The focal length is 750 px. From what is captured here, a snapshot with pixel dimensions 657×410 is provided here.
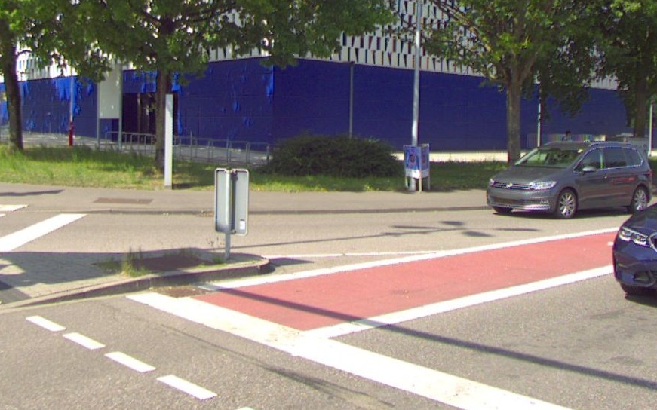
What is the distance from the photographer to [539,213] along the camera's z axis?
1725cm

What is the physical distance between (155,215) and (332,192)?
6.23m

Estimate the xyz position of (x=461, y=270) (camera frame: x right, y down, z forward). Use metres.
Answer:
(1.53, 0.73, 9.19)

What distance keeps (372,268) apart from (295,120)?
29.6 meters

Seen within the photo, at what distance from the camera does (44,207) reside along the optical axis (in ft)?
49.1

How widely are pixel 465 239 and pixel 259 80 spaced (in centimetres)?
2695

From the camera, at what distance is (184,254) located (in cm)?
900

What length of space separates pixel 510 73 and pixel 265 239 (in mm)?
17400

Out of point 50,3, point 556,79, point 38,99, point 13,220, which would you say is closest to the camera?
point 13,220

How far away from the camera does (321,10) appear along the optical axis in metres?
21.6

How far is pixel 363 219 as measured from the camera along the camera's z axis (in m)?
15.1

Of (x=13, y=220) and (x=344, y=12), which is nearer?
(x=13, y=220)

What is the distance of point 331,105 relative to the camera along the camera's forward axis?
40069mm

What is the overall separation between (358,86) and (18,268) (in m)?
34.9

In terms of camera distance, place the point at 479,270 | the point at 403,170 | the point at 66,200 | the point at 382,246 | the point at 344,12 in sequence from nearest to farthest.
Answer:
the point at 479,270, the point at 382,246, the point at 66,200, the point at 344,12, the point at 403,170

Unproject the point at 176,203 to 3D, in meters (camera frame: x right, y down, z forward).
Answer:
(-3.36, -0.04, 16.35)

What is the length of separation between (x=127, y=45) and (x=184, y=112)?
21.5 m

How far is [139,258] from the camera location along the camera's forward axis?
28.0 ft

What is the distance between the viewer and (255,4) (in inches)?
819

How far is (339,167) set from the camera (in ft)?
81.8

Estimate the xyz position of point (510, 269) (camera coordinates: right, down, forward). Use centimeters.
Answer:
(216, 73, 948)

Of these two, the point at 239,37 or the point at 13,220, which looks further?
the point at 239,37

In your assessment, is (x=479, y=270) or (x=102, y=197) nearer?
(x=479, y=270)
